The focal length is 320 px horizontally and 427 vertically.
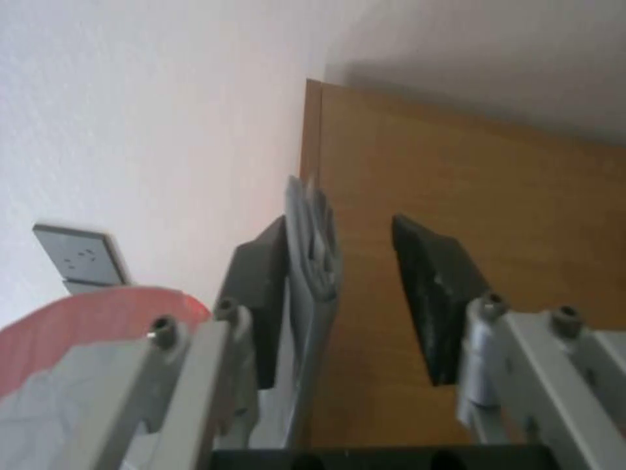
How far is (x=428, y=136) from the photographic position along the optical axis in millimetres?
247

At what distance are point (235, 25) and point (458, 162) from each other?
0.189 metres

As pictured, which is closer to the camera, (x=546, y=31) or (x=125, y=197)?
(x=546, y=31)

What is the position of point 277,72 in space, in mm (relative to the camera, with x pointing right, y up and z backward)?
(-30, 102, -264)

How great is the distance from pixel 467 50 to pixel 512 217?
0.104 meters

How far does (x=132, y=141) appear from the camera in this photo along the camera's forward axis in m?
0.316

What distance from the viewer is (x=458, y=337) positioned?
0.312 ft

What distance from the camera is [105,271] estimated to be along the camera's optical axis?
1.456 feet

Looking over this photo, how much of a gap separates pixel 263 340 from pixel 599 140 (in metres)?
0.353

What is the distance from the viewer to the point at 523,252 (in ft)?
0.675

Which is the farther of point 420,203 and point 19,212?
point 19,212

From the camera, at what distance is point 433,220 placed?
0.674 ft

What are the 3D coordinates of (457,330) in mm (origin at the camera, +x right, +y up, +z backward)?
(43, -22, -94)

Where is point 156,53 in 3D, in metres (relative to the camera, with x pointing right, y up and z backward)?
(-0.130, 0.113, -0.260)

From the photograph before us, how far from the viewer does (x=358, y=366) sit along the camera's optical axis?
0.500 feet

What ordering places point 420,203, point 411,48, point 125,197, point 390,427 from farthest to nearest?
point 125,197
point 411,48
point 420,203
point 390,427

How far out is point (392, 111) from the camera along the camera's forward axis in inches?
10.06

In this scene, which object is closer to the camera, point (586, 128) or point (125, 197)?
point (586, 128)

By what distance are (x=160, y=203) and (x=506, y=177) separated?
34.9 cm

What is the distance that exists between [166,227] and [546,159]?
40.0 centimetres

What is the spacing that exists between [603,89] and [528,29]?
0.087m

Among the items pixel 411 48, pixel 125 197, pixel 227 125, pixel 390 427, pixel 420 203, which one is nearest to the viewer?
pixel 390 427

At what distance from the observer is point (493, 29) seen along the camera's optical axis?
0.235 m
